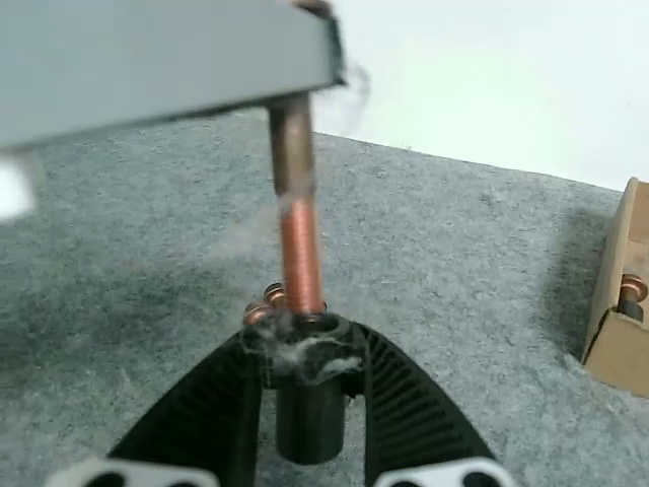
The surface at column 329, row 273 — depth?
32.5 centimeters
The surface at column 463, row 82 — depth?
44.8 centimeters
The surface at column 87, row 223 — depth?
37.0 centimeters
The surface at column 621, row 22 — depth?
36.8 centimeters
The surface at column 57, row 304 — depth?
28.9 centimeters
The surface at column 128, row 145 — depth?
50.7 centimeters
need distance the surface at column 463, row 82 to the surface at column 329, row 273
25.3 centimeters
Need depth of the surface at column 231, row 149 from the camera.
50.5 centimeters
